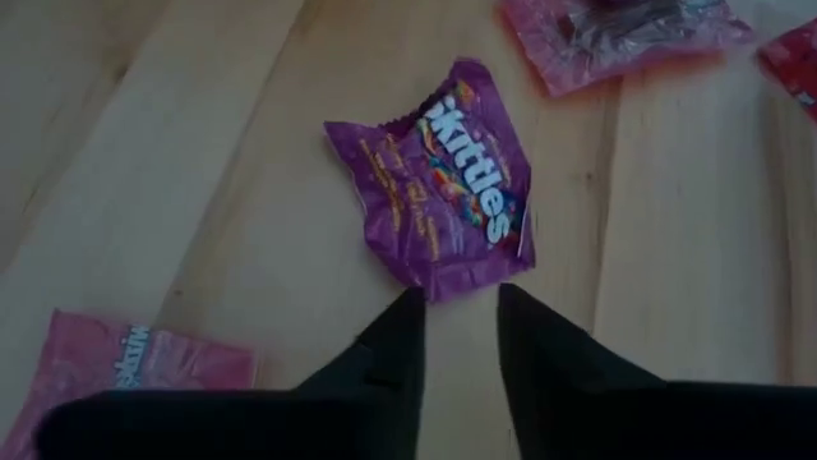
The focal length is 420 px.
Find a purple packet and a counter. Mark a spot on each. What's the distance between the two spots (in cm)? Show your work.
Purple packet: pixel (438, 178), depth ~ 14.5 cm
Counter: pixel (203, 166), depth ~ 13.9 cm
Gap across the image ~ 8.0 cm
Depth gap = 14.5 - 13.9 = 0.6 cm
Distance = sqrt(gap across the image**2 + depth gap**2) = sqrt(8.0**2 + 0.6**2) = 8.0 cm
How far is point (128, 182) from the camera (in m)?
0.134
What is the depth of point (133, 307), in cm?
12.3
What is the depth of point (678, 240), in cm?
15.8
